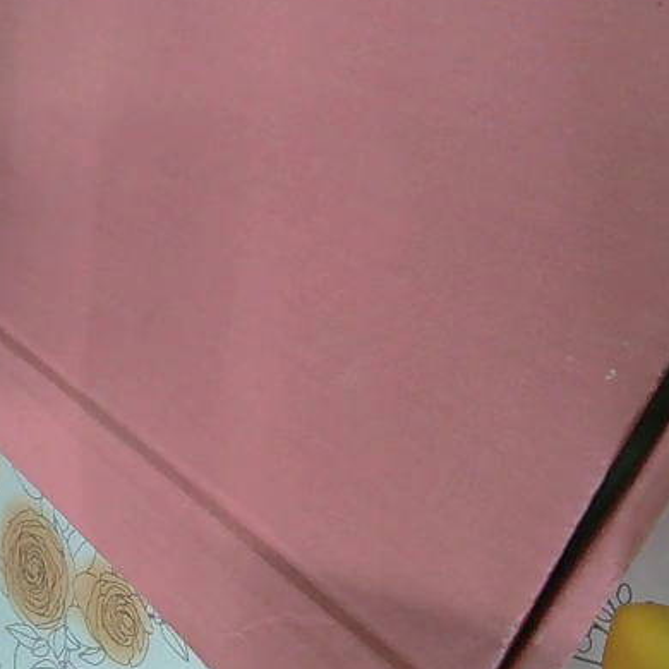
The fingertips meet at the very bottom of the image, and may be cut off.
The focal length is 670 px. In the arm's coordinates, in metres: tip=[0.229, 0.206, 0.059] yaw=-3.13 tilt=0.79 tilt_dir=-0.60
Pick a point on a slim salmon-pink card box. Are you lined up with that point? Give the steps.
Slim salmon-pink card box: pixel (323, 278)
Spot straight below the gripper: (340, 607)
Error right in the picture ≈ -0.001 m
Error up in the picture ≈ 0.052 m
Picture right, in the arm's axes = (cos(yaw), sin(yaw)) = (cos(-3.13), sin(-3.13)) = (-1.000, -0.012)
Picture up, in the arm's axes = (-sin(yaw), cos(yaw)) = (0.012, -1.000)
Move = error right * picture right + error up * picture up = -0.001 * (-1.000, -0.012) + 0.052 * (0.012, -1.000) = (0.002, -0.052) m
Target = tip + move = (0.229, 0.206) + (0.002, -0.052) = (0.231, 0.154) m
Length of the move = sqrt(0.002^2 + (-0.052)^2) = 0.052 m
Lined up (within 0.02 m)? 0.052 >= 0.02, so no
